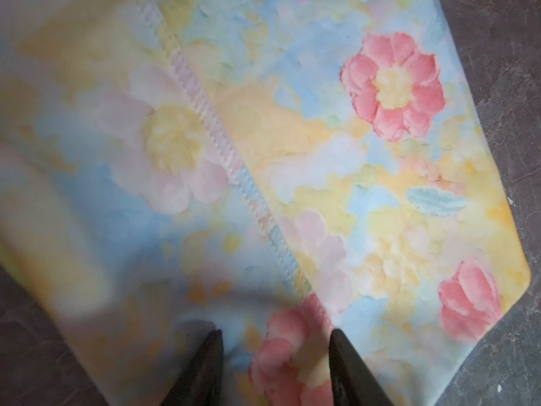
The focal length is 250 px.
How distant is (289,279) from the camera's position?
0.102m

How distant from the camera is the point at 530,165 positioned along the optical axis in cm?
19.9

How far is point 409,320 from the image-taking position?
116 mm

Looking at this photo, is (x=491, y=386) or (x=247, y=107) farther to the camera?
(x=491, y=386)

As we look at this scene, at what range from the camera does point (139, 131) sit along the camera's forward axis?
88mm

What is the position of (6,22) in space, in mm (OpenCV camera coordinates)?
(-84, -54, 80)

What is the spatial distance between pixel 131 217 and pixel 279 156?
59mm

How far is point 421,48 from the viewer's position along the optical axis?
12.2cm

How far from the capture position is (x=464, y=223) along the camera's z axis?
12.7 cm

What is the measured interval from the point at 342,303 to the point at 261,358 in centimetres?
4.0

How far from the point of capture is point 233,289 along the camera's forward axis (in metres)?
0.097

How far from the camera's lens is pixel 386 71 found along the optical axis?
115 mm

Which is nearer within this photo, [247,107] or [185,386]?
[185,386]

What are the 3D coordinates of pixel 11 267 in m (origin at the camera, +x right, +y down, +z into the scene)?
(-0.082, 0.019, 0.080)

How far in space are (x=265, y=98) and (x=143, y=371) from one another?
0.343 feet

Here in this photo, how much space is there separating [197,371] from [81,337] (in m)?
0.044

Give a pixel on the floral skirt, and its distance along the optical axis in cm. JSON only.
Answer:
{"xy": [345, 176], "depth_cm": 10.8}

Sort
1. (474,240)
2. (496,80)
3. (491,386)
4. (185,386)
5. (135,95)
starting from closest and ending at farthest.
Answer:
(185,386) → (135,95) → (474,240) → (491,386) → (496,80)
